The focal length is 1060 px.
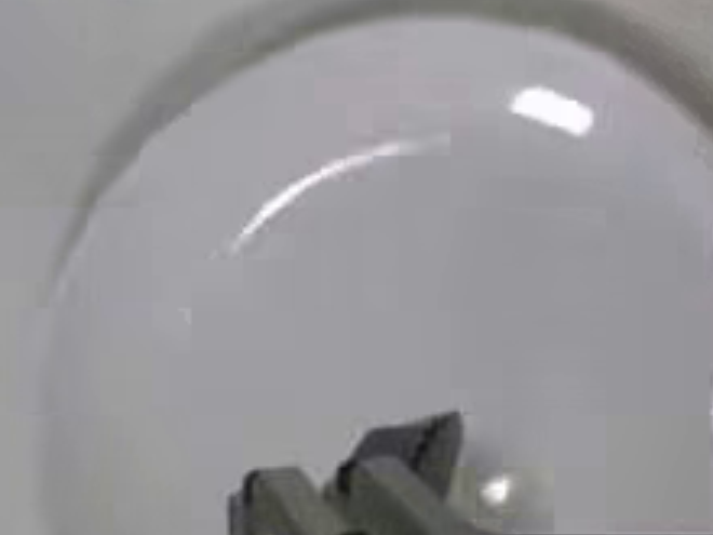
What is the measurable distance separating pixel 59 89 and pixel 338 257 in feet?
0.412

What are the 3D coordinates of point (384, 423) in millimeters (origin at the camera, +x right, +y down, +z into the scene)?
(14, 65, 460)

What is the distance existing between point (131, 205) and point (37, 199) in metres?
0.046

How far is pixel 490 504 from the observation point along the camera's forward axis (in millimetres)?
465

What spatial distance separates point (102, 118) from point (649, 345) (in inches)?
9.64

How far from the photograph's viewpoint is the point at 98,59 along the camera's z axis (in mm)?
449

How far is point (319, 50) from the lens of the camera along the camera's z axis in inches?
16.62

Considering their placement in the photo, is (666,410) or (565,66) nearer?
(565,66)

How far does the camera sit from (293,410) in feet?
1.501

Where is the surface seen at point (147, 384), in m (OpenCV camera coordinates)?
(-0.077, 0.044, 0.449)

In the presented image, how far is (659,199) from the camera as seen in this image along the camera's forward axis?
44.6cm

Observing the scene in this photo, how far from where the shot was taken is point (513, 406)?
0.462 m

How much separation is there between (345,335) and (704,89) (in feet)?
0.625

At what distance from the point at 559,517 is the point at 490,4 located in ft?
0.737

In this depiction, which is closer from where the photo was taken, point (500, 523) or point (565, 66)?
point (565, 66)

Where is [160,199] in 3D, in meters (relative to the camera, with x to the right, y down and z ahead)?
(-0.071, -0.027, 0.432)

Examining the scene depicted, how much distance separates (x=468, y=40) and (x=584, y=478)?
0.197 metres

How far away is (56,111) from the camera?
451mm

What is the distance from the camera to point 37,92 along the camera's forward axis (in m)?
0.450

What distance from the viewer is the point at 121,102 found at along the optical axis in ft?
1.479
